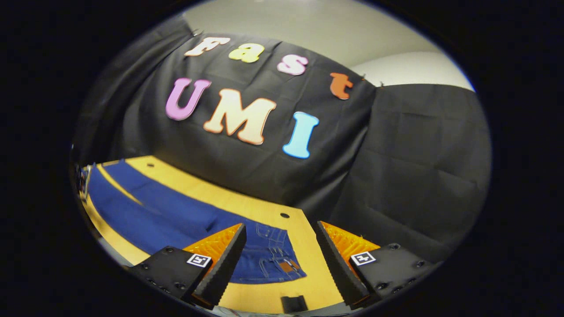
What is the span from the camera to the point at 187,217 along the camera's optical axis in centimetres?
35.9

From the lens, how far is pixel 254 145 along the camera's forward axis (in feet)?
2.468

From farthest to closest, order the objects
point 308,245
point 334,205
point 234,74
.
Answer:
point 334,205 → point 234,74 → point 308,245

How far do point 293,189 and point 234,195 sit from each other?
0.359 m

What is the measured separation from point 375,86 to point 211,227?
60.23 inches

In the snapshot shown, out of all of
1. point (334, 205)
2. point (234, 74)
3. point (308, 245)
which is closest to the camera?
point (308, 245)

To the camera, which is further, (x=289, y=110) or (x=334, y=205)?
(x=334, y=205)

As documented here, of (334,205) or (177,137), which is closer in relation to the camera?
(177,137)

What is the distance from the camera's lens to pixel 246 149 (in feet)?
2.450

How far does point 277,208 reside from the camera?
781mm

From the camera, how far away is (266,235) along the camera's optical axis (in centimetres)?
46.4

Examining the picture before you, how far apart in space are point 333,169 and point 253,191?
1.750 ft

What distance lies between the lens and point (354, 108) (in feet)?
2.813

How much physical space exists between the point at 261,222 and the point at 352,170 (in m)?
0.746

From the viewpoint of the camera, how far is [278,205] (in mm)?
824

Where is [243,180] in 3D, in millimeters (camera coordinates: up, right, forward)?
(-123, -222, 778)

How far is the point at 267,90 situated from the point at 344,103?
0.539 m

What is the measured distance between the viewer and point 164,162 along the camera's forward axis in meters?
0.704

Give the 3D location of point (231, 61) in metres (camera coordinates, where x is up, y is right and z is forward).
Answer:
(0.715, -0.322, 0.625)

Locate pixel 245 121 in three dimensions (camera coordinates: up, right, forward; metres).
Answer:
(0.255, -0.207, 0.729)

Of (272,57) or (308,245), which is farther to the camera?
(272,57)

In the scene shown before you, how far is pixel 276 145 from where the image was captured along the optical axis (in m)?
0.777

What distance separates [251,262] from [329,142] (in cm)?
80.3
